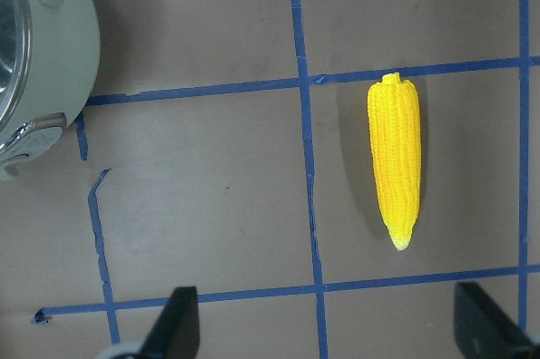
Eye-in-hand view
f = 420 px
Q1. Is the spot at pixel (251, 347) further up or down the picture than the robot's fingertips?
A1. down

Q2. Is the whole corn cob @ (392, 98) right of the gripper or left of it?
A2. right

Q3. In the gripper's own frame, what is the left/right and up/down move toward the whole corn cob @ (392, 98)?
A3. right: 8.3 cm and up: 7.5 cm

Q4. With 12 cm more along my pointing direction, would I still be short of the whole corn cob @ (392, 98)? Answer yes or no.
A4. yes

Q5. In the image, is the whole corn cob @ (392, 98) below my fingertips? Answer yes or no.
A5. no

